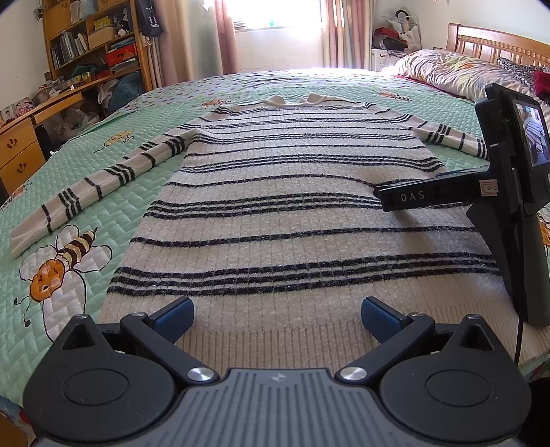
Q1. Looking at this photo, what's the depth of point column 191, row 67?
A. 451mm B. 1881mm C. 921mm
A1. B

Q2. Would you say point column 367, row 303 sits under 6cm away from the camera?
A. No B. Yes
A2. A

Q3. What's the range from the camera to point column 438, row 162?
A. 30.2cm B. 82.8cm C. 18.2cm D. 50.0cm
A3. A

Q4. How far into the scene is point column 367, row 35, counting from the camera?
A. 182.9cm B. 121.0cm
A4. A

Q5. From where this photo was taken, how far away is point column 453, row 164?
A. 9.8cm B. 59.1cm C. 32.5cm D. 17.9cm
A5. C

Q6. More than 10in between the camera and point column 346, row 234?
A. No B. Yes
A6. A

